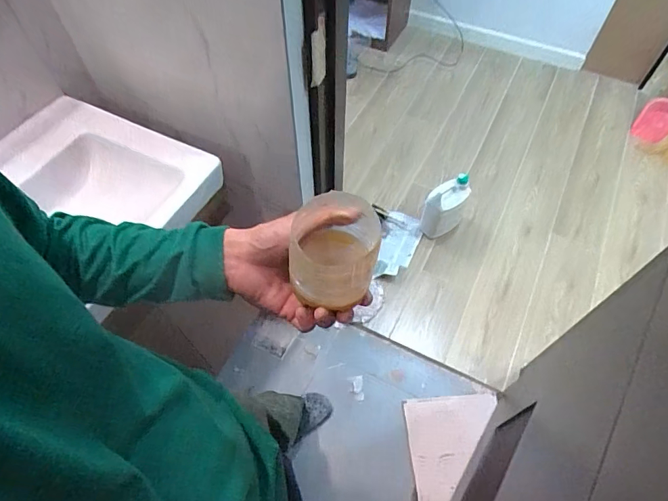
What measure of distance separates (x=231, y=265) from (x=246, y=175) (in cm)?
71.9

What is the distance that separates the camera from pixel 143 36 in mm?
770

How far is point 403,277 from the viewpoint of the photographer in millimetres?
1746

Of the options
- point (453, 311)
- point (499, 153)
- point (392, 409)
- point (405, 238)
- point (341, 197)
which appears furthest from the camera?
point (499, 153)

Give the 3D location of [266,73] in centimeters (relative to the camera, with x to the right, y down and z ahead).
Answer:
(-12.6, -33.0, 80.4)

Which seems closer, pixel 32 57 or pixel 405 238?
pixel 32 57

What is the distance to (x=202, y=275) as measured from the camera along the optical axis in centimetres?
40.0

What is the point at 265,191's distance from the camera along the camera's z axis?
3.620ft

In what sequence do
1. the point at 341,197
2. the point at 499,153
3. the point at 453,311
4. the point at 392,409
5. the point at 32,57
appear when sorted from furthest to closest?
the point at 499,153, the point at 453,311, the point at 392,409, the point at 32,57, the point at 341,197

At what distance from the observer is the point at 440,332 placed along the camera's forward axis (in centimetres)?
161.3

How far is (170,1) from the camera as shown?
0.679 m

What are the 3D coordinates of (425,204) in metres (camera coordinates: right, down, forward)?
(0.386, -0.193, 1.822)

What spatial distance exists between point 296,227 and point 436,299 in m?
1.371

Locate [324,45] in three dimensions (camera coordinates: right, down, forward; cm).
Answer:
(-1.6, -33.6, 70.7)

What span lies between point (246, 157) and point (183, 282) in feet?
2.178

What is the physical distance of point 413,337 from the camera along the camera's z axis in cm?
160.6

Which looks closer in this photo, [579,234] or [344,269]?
[344,269]

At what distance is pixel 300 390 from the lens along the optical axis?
148.3cm

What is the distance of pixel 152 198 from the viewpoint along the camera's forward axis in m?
0.915

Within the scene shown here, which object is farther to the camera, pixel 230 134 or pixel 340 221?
pixel 230 134

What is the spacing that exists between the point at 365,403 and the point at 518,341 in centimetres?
62.8

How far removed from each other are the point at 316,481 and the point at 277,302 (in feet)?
3.724

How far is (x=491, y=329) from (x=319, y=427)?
0.744 meters
